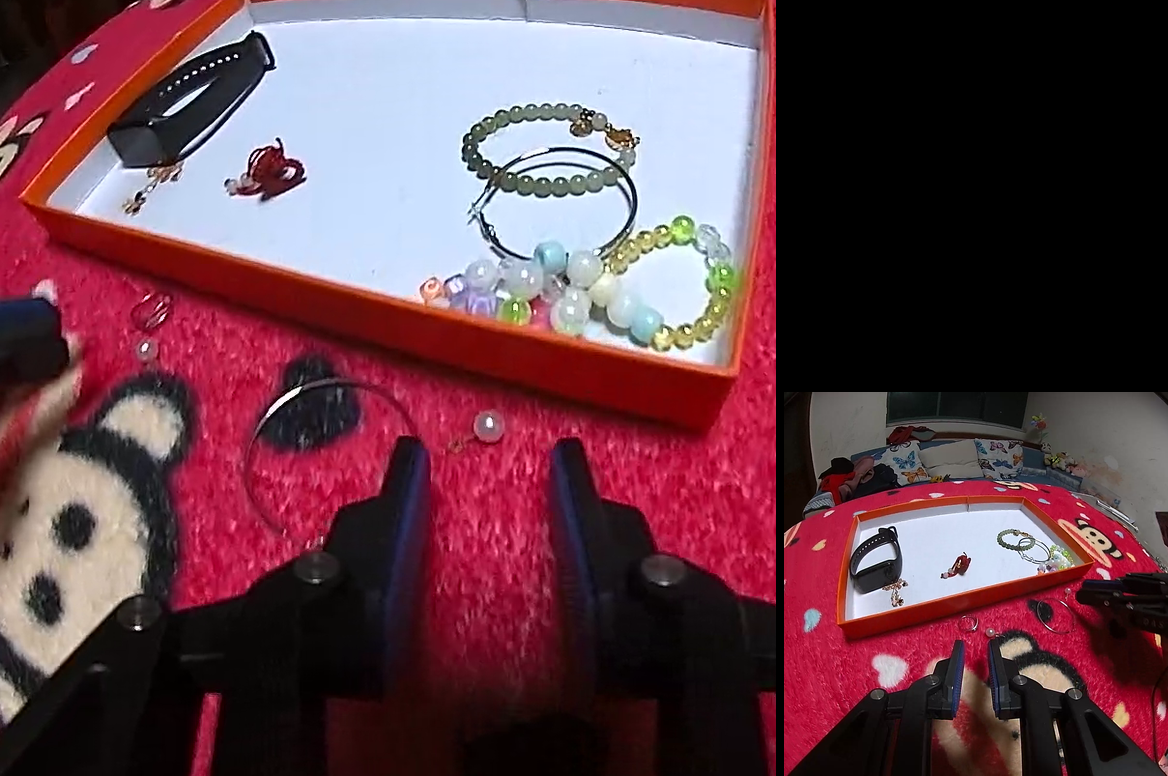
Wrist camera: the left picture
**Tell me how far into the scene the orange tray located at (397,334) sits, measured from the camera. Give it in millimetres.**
155mm

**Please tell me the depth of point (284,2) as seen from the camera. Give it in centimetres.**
29.3cm

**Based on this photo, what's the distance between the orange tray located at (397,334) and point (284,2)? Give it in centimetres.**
25.9cm

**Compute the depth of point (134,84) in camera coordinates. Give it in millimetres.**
270mm

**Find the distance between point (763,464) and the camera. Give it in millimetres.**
122mm

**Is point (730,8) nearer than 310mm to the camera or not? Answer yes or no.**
Yes

